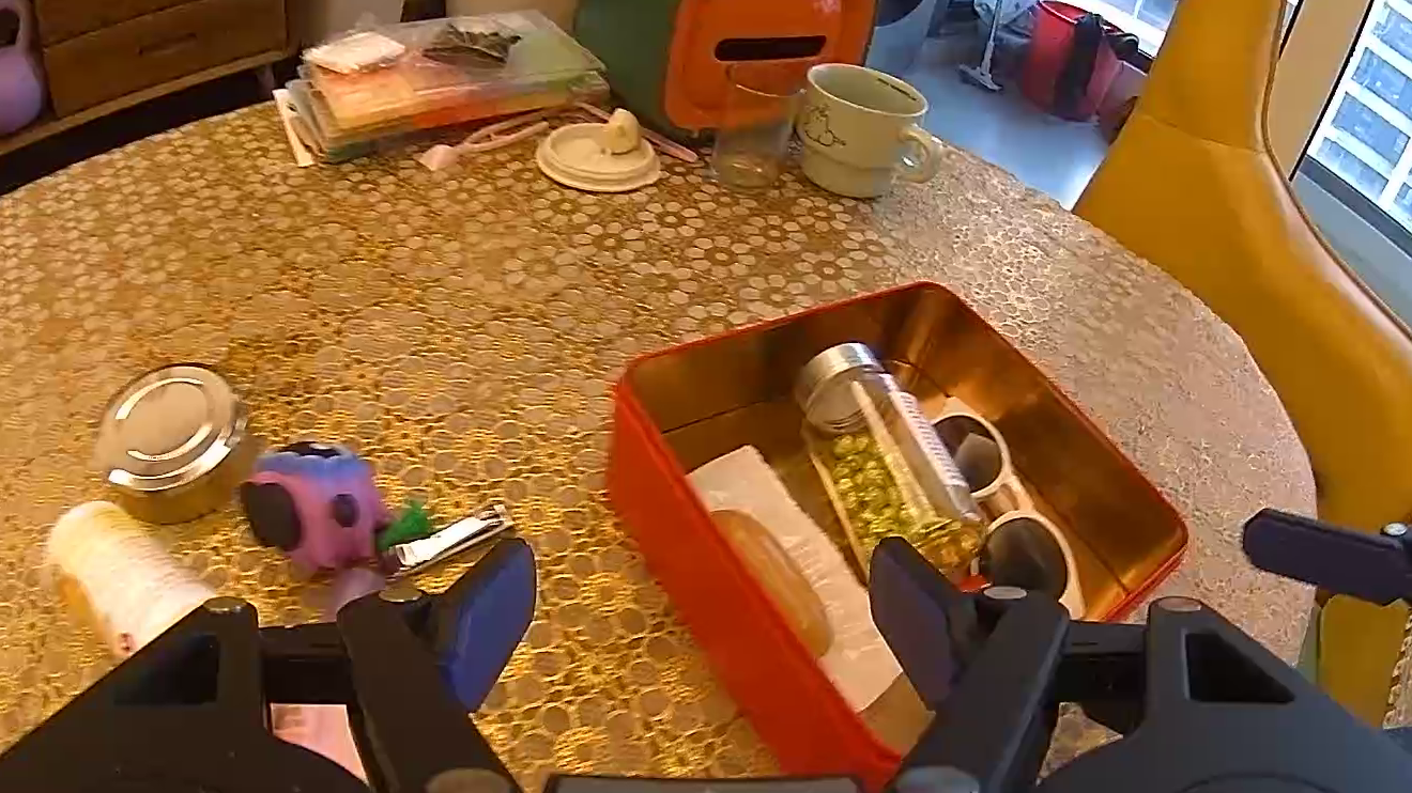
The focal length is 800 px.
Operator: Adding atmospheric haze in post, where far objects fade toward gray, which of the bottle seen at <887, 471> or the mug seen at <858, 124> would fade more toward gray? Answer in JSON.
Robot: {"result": "the mug"}
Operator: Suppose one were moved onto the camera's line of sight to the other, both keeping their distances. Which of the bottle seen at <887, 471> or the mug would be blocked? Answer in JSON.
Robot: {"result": "the mug"}
